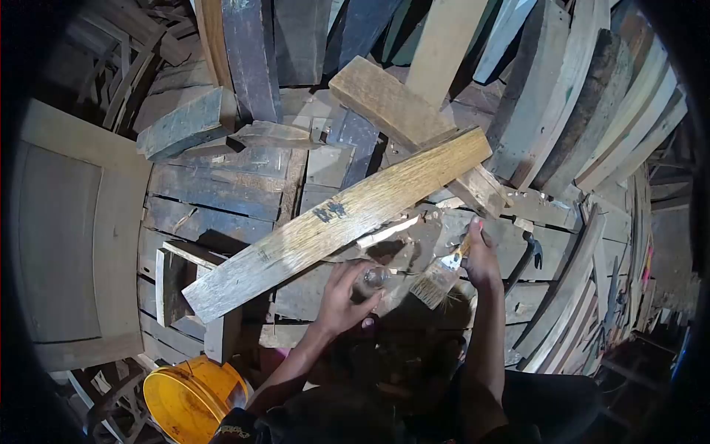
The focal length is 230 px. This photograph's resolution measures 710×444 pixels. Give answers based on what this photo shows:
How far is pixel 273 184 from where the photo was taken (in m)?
0.542

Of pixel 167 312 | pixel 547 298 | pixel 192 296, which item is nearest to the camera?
pixel 192 296

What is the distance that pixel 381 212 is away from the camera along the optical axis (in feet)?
1.337

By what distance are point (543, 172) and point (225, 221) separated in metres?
0.877

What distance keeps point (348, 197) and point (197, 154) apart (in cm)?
51.1

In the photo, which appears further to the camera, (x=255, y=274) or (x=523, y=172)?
(x=523, y=172)

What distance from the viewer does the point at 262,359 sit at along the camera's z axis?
0.534m

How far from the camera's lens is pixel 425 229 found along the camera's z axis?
558 millimetres

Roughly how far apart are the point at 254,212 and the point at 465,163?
1.675ft

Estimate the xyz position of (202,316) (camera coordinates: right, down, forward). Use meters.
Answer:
(-0.314, 0.191, 0.343)

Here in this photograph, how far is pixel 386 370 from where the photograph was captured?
53.8 centimetres

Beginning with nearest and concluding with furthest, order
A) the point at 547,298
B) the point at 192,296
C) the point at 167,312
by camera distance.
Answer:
the point at 192,296
the point at 167,312
the point at 547,298

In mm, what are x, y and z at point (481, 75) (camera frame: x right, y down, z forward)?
(357, -426, 498)

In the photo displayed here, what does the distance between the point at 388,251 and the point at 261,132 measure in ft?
1.375

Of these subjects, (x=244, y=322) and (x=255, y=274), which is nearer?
(x=255, y=274)

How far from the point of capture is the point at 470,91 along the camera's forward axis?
55.0cm

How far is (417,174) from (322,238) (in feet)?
0.690

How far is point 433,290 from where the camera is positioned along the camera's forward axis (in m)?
0.389

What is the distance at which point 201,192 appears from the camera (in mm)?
523

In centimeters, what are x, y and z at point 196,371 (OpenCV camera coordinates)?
(-40.1, 37.2, 35.3)

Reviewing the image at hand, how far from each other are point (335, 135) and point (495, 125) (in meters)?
0.400

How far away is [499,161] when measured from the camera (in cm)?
46.6
